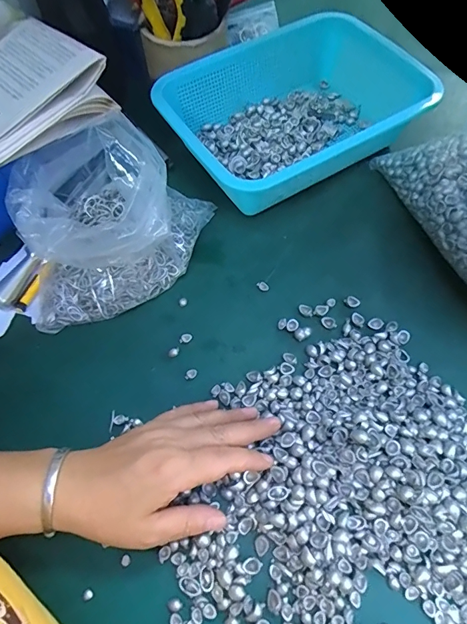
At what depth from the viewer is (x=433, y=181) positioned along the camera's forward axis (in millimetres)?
394

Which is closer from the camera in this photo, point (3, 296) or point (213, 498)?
point (213, 498)

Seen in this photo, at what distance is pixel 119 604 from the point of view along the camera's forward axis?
28.3 cm

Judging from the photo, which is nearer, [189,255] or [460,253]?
[460,253]

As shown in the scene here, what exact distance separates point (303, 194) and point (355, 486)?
29.5 cm

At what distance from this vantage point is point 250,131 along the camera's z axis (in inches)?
18.78

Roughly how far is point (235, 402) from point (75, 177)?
0.28 m

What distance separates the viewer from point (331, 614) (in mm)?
275

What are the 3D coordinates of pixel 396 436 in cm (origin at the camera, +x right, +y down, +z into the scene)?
(12.6, 9.6, 31.8)

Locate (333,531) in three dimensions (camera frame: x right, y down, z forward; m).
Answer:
(0.071, 0.155, 0.292)

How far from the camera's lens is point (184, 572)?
28.9 centimetres

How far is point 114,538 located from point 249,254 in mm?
271

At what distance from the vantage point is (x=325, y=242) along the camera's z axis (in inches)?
16.60

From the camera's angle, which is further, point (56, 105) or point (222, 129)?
point (222, 129)

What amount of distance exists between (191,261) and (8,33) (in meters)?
0.28

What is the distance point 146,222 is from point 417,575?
0.33 m

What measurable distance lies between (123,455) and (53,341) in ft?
0.53

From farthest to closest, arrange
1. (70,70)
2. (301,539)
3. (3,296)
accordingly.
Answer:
1. (3,296)
2. (70,70)
3. (301,539)

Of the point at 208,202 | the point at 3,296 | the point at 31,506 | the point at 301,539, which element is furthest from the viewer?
the point at 208,202

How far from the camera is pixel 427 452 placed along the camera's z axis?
0.31 metres

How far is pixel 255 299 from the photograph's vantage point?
395 millimetres

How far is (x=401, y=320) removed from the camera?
377 millimetres

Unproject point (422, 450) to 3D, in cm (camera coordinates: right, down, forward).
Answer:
(14.1, 10.3, 30.9)
